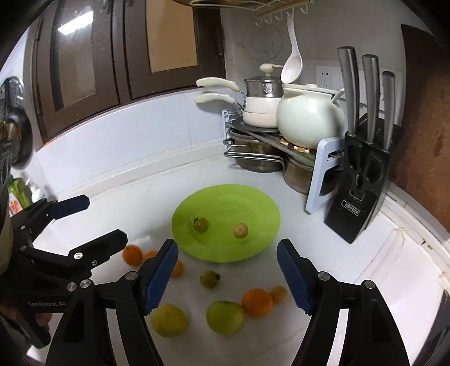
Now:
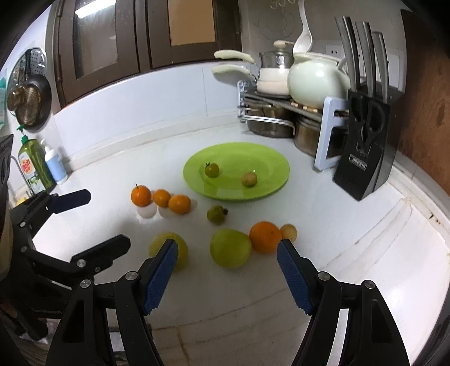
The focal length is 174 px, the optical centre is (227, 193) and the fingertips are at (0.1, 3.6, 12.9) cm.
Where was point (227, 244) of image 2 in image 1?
[221, 314]
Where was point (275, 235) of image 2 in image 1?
[266, 303]
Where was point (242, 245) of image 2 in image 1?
[236, 315]
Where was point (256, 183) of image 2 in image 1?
[247, 236]
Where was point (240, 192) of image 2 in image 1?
[230, 249]
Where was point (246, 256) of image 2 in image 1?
[241, 323]
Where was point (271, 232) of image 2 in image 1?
[262, 300]
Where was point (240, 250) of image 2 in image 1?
[234, 319]
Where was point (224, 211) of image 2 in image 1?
[217, 276]
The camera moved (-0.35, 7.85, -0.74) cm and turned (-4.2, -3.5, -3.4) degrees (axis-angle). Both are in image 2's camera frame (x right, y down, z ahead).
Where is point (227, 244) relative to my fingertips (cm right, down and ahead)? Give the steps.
Match in image 1: (221, 314)
Lens distortion: too large to triangulate
Depth ≈ 18.2 cm
Right of the camera ≈ 0.0 cm
Down from the camera ≈ 5.5 cm
Offset = (right, down, depth) − fingertips = (0.0, 5.5, 18.2) − (0.1, 3.6, 12.9) = (-0.1, 1.9, 5.3) cm
Is that point where the fingertips would close? no
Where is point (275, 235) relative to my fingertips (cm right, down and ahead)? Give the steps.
Match in image 1: (266, 303)
Lens distortion: too large to triangulate
Depth ≈ 19.8 cm
Right of the camera ≈ 5.7 cm
Down from the camera ≈ 5.1 cm
Offset = (right, down, depth) − fingertips = (5.7, 5.1, 19.8) − (0.1, 3.6, 12.9) = (5.6, 1.5, 6.9) cm
Is that point where the fingertips would close? no
